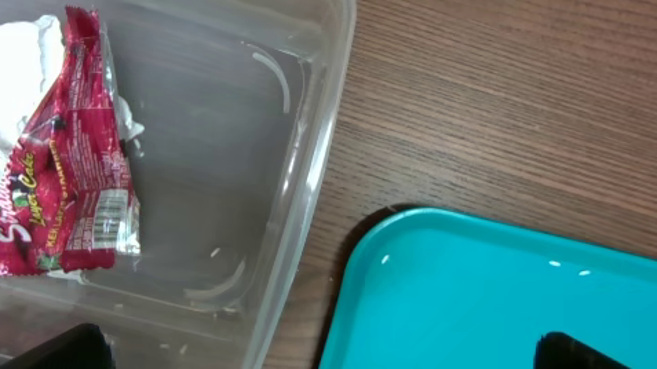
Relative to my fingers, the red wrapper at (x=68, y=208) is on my left.
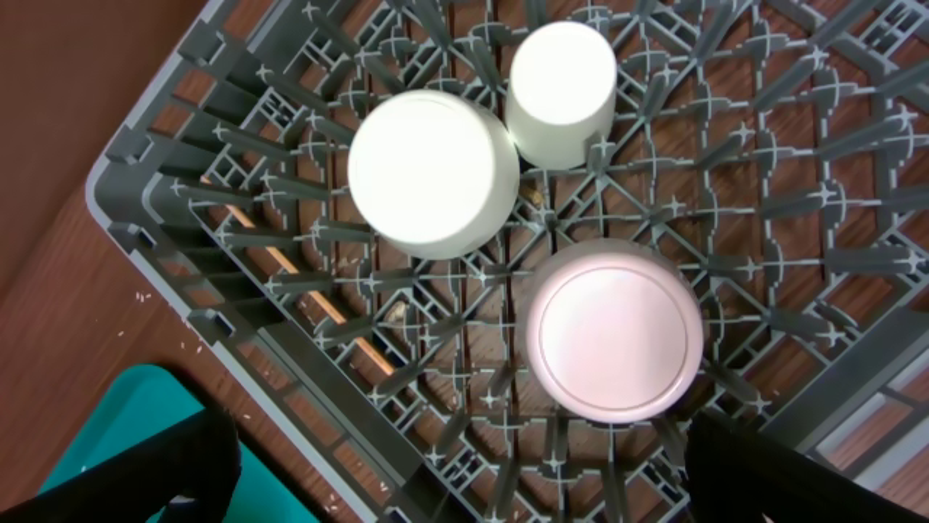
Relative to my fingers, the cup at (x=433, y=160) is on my left.
